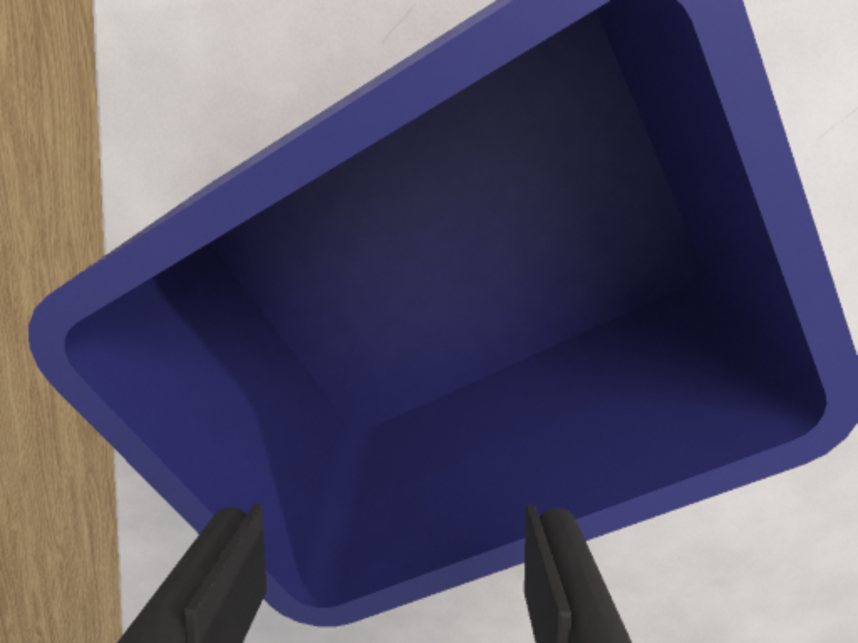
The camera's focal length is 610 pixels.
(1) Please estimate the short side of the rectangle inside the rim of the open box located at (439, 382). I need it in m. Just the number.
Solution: 0.112
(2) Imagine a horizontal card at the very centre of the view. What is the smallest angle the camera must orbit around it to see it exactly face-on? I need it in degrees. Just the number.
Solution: 28
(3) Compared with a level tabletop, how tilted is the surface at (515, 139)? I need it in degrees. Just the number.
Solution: 0
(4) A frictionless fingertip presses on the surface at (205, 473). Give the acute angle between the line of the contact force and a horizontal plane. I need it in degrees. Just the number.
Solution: 0
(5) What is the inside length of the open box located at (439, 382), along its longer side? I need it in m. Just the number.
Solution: 0.158
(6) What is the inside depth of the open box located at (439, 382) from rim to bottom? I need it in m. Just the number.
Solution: 0.091
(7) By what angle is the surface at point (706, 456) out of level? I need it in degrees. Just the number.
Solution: 90
